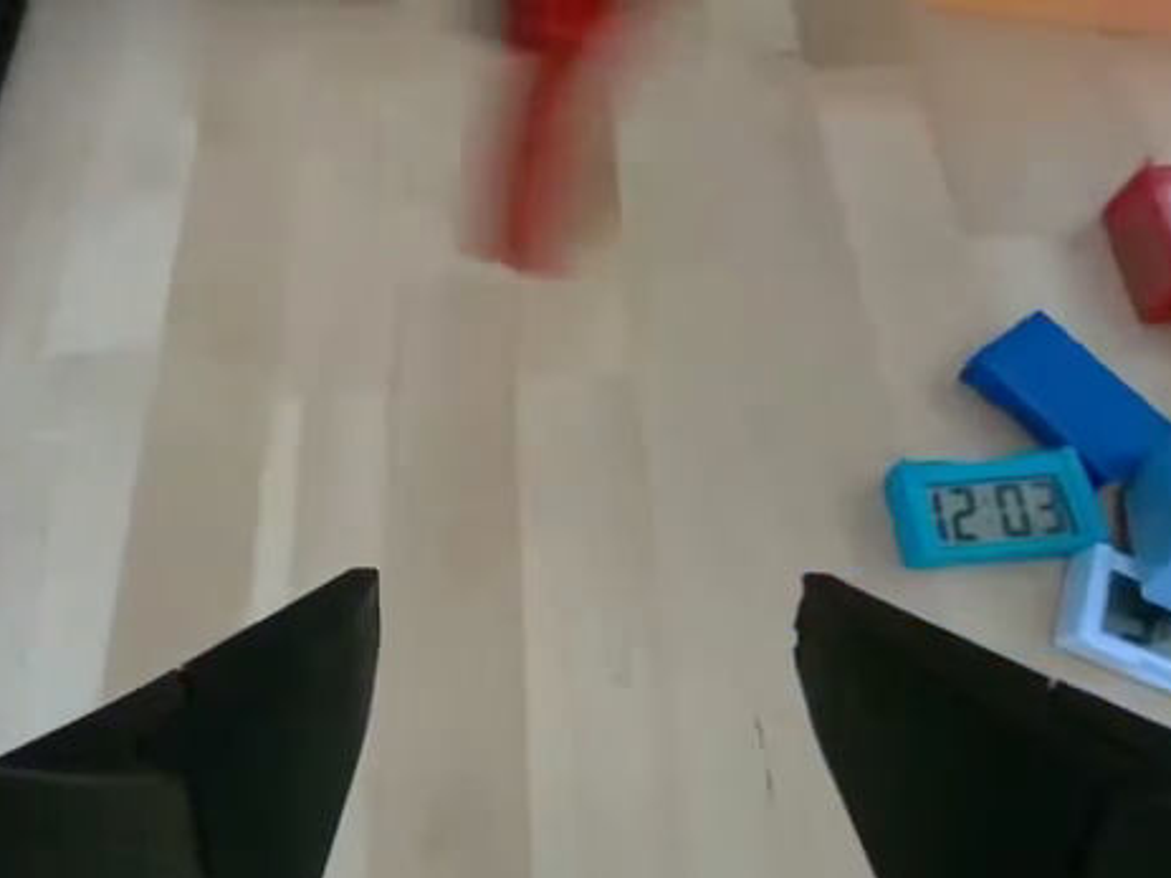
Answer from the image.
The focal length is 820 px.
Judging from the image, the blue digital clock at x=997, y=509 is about 6.6 cm long.
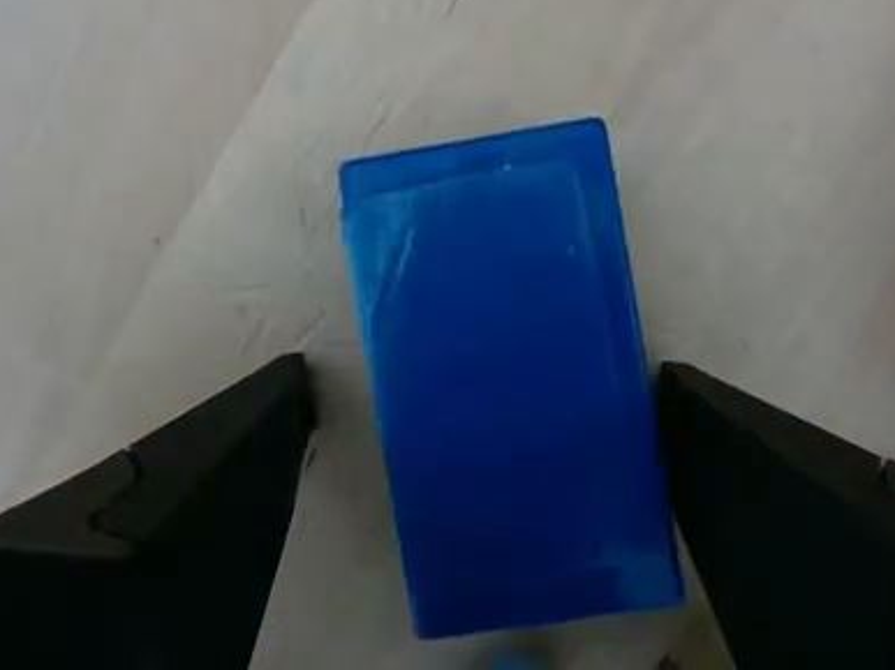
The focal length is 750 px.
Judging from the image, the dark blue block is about 5.3 cm long.
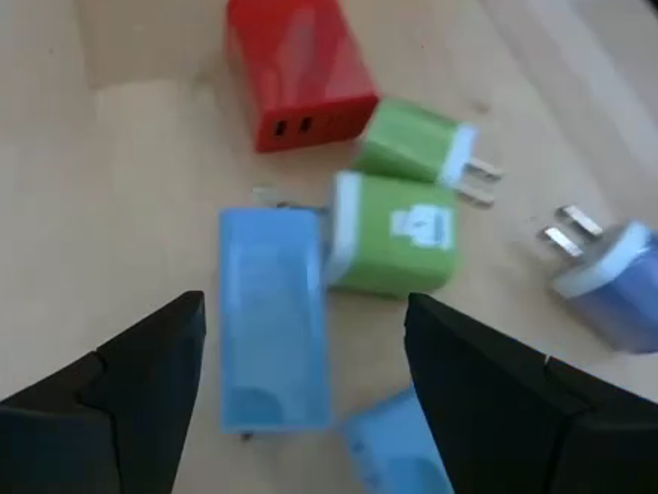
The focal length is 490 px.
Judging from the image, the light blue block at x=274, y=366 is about 5.5 cm long.
